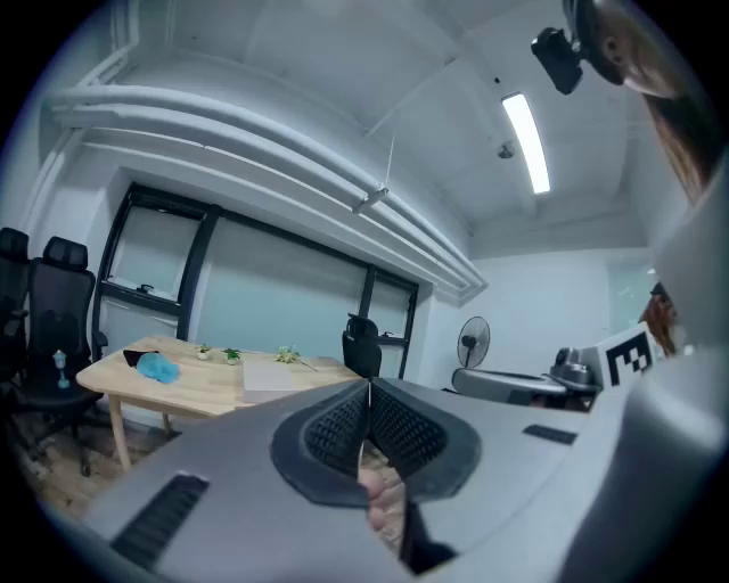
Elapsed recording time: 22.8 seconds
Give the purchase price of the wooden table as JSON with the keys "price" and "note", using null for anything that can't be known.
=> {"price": null, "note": "The photo doesn't show what the table cost."}
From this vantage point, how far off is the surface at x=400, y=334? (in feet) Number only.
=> 7.7
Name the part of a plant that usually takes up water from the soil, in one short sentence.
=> The roots usually take up water from the soil.
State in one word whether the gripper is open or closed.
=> Closed
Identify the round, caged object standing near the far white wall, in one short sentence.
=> It is an electric fan.
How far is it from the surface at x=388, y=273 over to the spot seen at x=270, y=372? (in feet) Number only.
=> 5.7
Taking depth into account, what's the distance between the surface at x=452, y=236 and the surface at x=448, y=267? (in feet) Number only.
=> 2.4
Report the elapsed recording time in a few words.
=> 22.8 seconds
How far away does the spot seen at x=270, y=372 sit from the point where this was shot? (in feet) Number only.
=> 2.3
